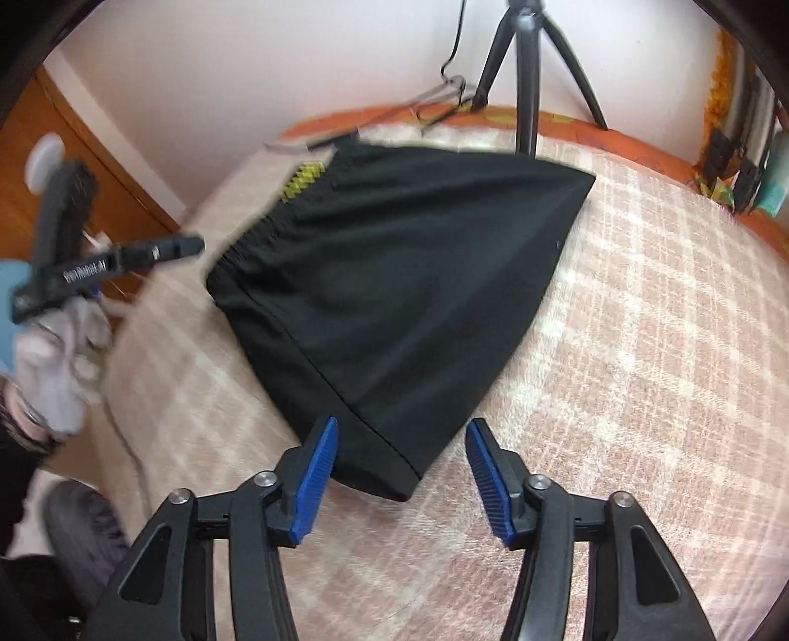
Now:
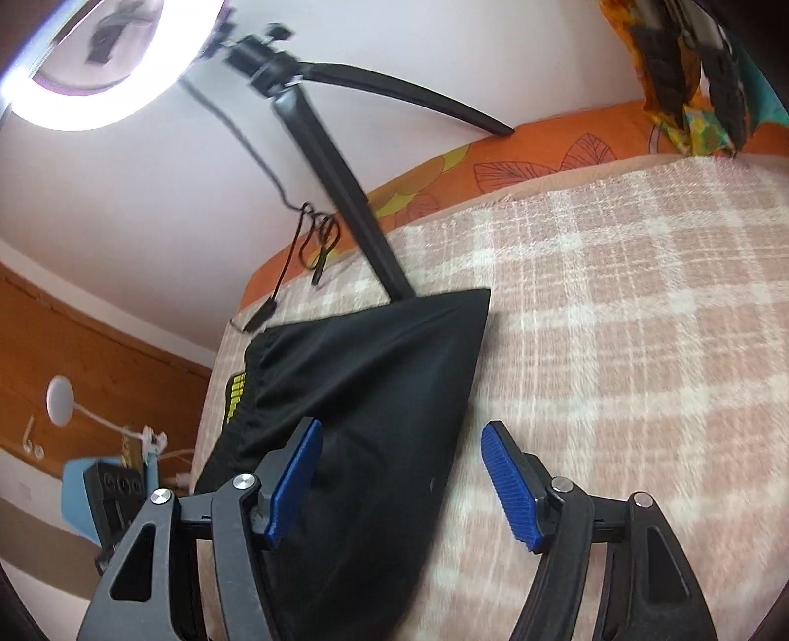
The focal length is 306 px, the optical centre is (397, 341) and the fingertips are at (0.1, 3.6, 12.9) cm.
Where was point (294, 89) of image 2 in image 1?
[536, 20]
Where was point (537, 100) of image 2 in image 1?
[631, 124]
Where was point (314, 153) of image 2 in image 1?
[529, 57]
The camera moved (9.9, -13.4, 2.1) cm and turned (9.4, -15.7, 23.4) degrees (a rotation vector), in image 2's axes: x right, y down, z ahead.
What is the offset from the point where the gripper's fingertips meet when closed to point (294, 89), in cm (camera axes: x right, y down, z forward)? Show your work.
Same point in image 1: (536, 20)
Lens distortion: too large to triangulate
Estimated depth ≈ 12.8 cm
Right of the camera ≈ -6.2 cm
Down from the camera ≈ -15.1 cm
Offset = (right, down, depth) - fingertips = (-6.2, -15.1, 12.8) - (0.1, 3.6, 12.9) = (-6.3, -18.7, -0.1) cm
If I closed now, would that point be between the fingertips? no
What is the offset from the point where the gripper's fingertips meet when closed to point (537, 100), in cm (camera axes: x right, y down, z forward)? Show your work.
Same point in image 1: (631, 124)
Lens distortion: too large to triangulate
Estimated depth ≈ 16.0 cm
Right of the camera ≈ 10.7 cm
Down from the camera ≈ -18.5 cm
Offset = (right, down, depth) - fingertips = (10.7, -18.5, 16.0) - (0.1, 3.6, 12.9) = (10.6, -22.1, 3.1) cm
If I closed now, would that point be between the fingertips? no
